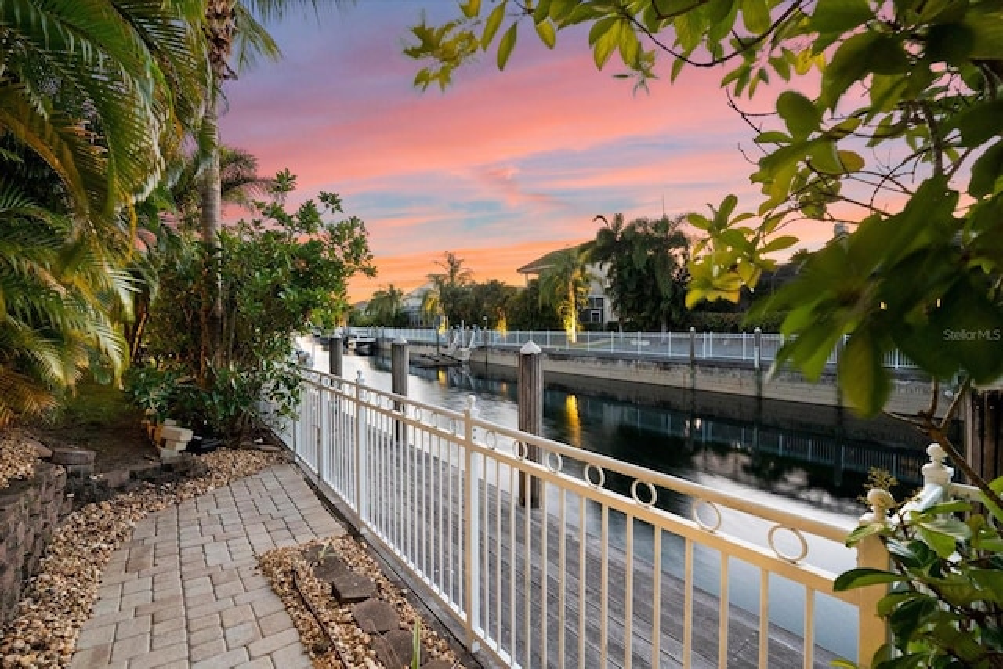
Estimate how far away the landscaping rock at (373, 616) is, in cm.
251.0
